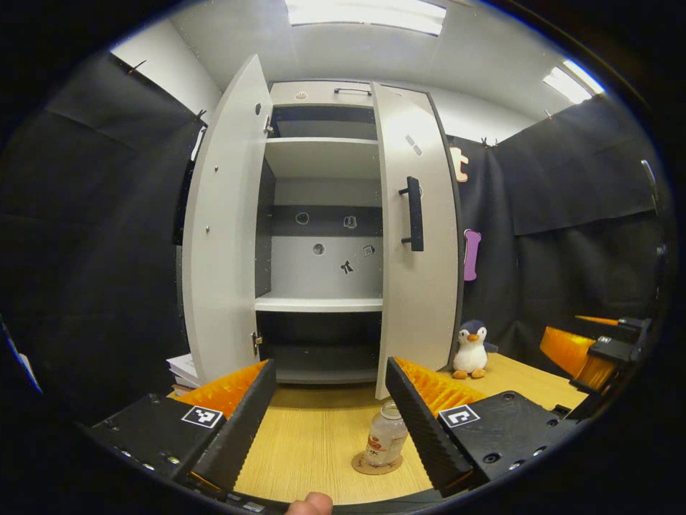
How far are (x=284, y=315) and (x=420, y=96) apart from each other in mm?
931

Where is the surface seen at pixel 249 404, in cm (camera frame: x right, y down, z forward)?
(-4.7, 8.5, 8.6)

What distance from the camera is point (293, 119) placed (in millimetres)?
577

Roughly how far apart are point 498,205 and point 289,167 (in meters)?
1.01

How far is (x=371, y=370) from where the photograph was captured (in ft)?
1.67

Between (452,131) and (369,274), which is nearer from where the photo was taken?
(369,274)

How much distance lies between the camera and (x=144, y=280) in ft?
2.20

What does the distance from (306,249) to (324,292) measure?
16.7 centimetres

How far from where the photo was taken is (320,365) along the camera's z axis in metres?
0.53

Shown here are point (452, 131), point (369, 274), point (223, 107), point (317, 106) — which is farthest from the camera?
point (452, 131)

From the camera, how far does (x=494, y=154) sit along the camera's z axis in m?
0.99

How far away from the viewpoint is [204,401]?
7.7cm

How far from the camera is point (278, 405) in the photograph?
47.7cm

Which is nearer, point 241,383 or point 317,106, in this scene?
point 241,383

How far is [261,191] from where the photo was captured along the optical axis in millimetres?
538

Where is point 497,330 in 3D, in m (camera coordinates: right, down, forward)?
(0.805, 0.417, 0.928)

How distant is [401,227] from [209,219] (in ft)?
0.99

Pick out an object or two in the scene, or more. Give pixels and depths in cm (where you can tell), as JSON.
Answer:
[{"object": "bottle", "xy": [386, 436]}, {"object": "toy penguin", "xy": [471, 349], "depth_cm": 59.1}, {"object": "coaster", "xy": [376, 466]}, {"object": "cabinet", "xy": [319, 229], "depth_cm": 73.2}, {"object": "tabletop", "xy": [311, 436]}]
